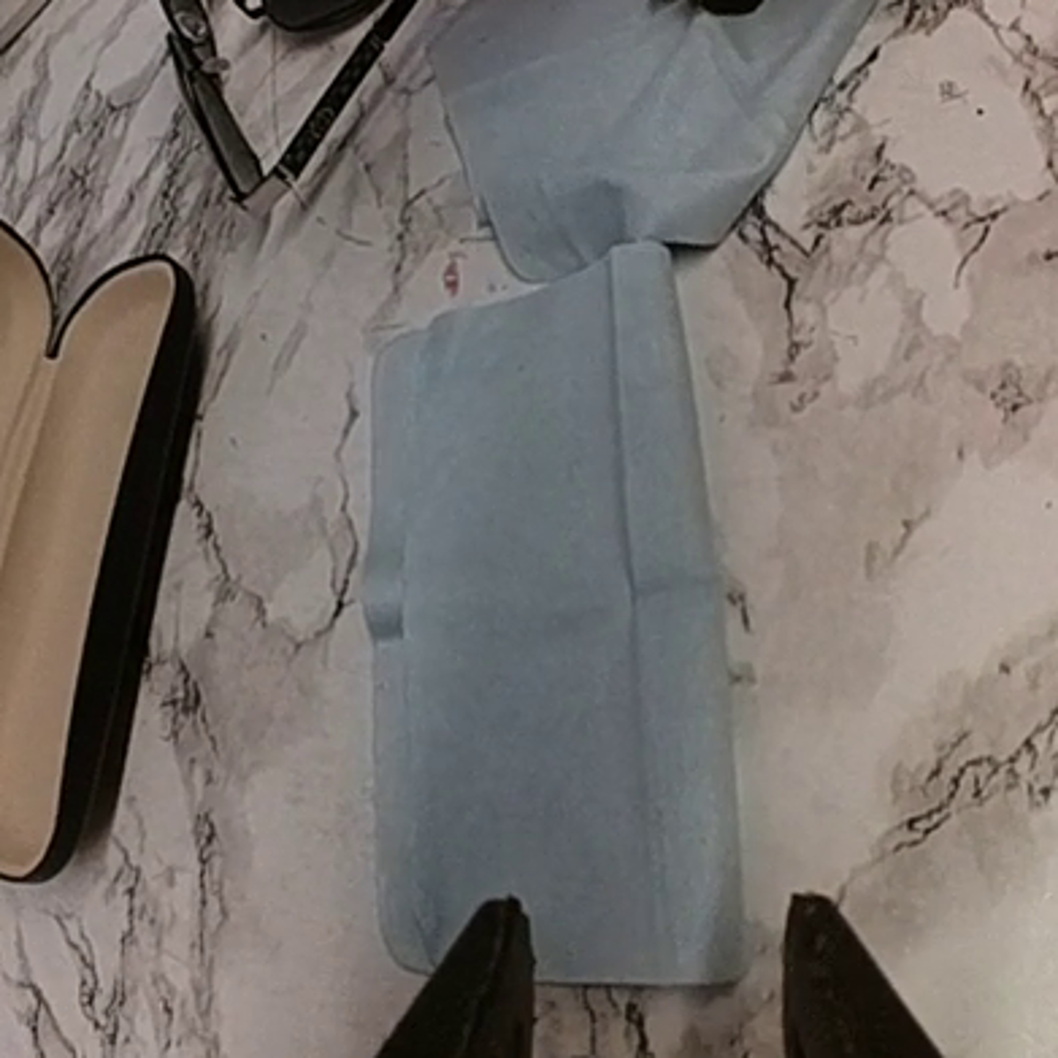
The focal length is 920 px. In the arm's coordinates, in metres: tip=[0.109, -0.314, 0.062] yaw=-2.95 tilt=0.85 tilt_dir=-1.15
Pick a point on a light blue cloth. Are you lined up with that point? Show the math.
Light blue cloth: pixel (542, 591)
Spot straight below the gripper: (738, 898)
Gap right in the image ≈ -0.035 m
Gap up in the image ≈ 0.057 m
Image right, in the arm's axes = (cos(yaw), sin(yaw)) = (cos(-2.95), sin(-2.95)) = (-0.982, -0.190)
Image up, in the arm's axes = (-sin(yaw), cos(yaw)) = (0.190, -0.982)
Move = gap right · image right + gap up · image up = -0.035 · (-0.982, -0.190) + 0.057 · (0.190, -0.982) = (0.045, -0.049) m
Goal = tip + move = (0.109, -0.314) + (0.045, -0.049) = (0.154, -0.363) m
Distance to move = √(0.045² + (-0.049)²) = 0.067 m
Lined up (within 0.02 m)? 0.067 ≥ 0.02, so no
